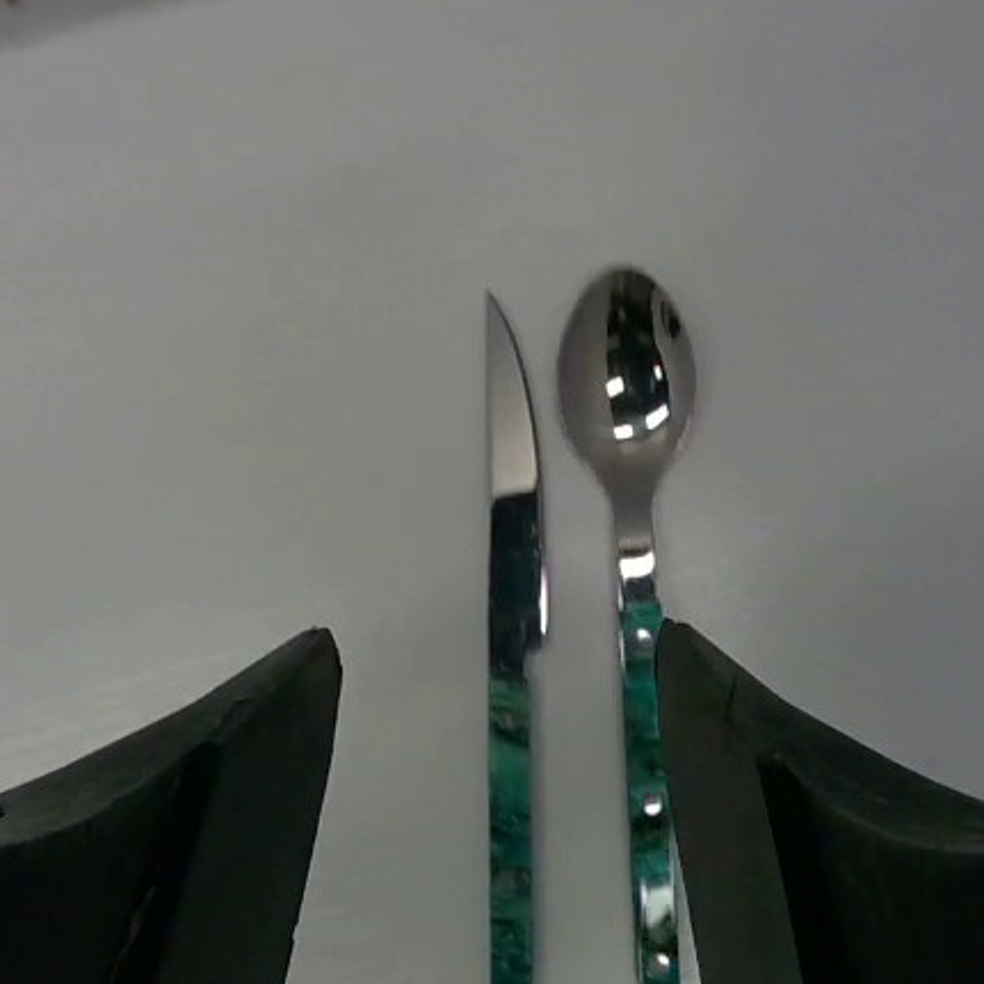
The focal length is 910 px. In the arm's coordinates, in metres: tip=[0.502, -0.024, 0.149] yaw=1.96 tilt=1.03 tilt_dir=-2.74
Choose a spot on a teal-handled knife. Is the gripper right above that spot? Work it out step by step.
Teal-handled knife: pixel (514, 526)
Spot straight below the gripper: (523, 653)
Offset right in the picture: about -0.002 m
Offset up in the picture: about 0.038 m
Picture right, in the arm's axes = (cos(yaw), sin(yaw)) = (cos(1.96), sin(1.96)) = (-0.379, 0.925)
Picture up, in the arm's axes = (-sin(yaw), cos(yaw)) = (-0.925, -0.379)
Move = offset right * picture right + offset up * picture up = -0.002 * (-0.379, 0.925) + 0.038 * (-0.925, -0.379) = (-0.034, -0.016) m
New position = tip + move = (0.502, -0.024) + (-0.034, -0.016) = (0.468, -0.040) m
Length of the move = sqrt((-0.034)^2 + (-0.016)^2) = 0.038 m
Lined up (within 0.02 m)? 0.038 >= 0.02, so no
